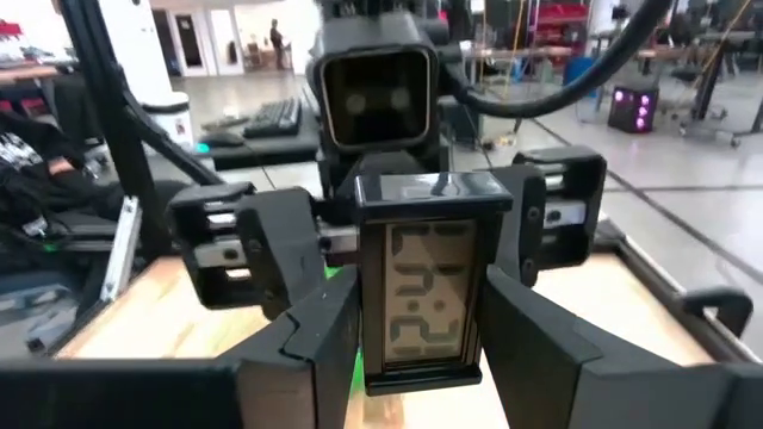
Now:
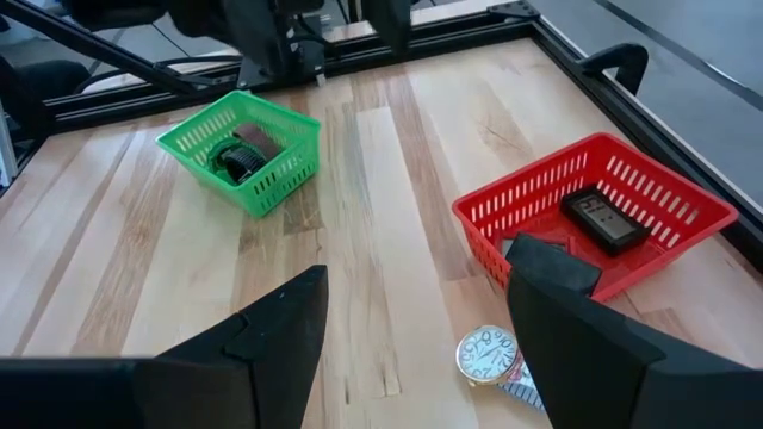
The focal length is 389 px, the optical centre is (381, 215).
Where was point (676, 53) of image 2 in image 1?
[746, 272]
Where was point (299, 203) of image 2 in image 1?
hidden
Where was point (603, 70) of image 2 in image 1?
[704, 308]
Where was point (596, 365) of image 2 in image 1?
on the gripper
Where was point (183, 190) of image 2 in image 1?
hidden
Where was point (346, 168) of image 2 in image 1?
hidden
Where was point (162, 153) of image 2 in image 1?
hidden
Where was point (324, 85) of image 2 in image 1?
hidden
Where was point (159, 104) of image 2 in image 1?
hidden
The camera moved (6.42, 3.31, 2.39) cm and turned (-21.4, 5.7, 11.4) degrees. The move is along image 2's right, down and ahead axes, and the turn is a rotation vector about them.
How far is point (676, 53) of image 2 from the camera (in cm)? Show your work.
Same point in image 1: (746, 272)
Lens distortion: small
With the camera's turn undone = (746, 272) rotated by (21.4, -5.7, -11.4) degrees = (684, 59)
Shift in x = 684 - 676 = 8 px, too small to triangulate
Estimated depth ≈ 207.6 cm
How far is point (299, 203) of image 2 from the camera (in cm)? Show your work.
Same point in image 1: hidden, so can't triangulate
Estimated depth ≈ 39.8 cm
